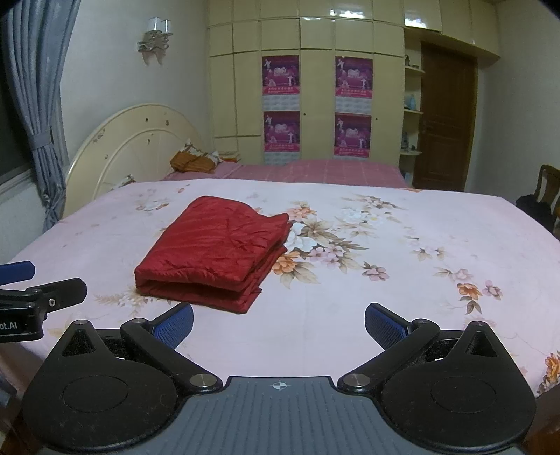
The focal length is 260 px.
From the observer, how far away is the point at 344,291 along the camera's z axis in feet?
1.352

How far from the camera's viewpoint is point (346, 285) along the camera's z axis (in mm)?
424

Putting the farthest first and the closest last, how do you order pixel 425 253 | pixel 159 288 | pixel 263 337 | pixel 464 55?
pixel 464 55
pixel 425 253
pixel 159 288
pixel 263 337

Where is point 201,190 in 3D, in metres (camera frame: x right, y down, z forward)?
(-0.278, -0.171, 0.856)

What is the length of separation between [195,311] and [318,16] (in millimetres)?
2766

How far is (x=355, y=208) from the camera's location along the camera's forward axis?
706mm

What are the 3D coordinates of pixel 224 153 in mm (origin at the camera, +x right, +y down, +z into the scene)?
(-648, -961, 2735)

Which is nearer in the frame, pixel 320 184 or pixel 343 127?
pixel 320 184

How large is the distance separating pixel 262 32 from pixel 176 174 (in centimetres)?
167.4

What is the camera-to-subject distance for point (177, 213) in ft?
2.244

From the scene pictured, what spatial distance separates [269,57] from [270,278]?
8.352 feet

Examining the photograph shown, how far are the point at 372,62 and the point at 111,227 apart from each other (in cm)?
260.5

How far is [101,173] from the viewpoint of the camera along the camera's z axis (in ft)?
3.868

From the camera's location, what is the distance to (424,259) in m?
0.478

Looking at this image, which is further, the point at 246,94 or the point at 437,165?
the point at 437,165

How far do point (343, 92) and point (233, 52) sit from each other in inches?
46.94

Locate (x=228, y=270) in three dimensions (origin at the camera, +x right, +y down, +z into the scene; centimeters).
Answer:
(-7.9, 4.2, 37.1)

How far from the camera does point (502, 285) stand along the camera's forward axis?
1.256ft

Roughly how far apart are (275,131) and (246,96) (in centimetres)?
48.4

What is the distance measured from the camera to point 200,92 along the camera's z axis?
7.147ft

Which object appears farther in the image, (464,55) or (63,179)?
(464,55)

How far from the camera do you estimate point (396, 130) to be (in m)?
2.377

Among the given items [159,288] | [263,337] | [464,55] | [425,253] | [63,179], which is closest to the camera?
[263,337]
